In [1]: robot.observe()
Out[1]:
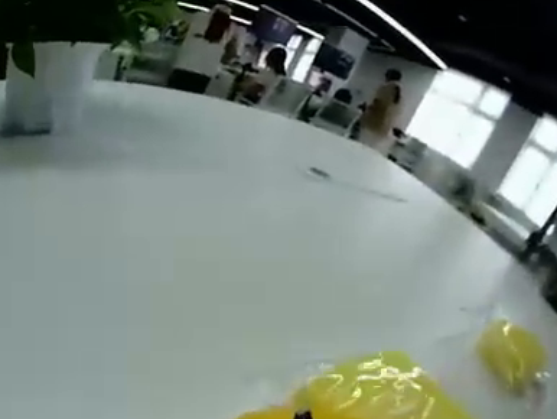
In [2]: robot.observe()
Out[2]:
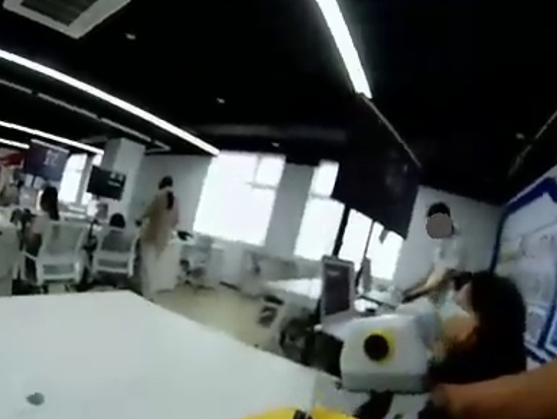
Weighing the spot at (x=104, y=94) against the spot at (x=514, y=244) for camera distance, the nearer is the spot at (x=514, y=244).
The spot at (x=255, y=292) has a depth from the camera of 474.5 centimetres.
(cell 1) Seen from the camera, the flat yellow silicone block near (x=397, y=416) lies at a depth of 10.5 centimetres.
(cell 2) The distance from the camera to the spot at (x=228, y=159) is 583.2 centimetres.
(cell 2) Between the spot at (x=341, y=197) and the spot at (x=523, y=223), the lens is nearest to the spot at (x=341, y=197).
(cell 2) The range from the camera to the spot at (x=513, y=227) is 307.5 centimetres.
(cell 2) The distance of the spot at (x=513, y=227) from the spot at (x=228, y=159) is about 491.9 centimetres.
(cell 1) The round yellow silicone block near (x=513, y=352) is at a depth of 20.1 centimetres.
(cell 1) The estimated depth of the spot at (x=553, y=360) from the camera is 28.8 centimetres.
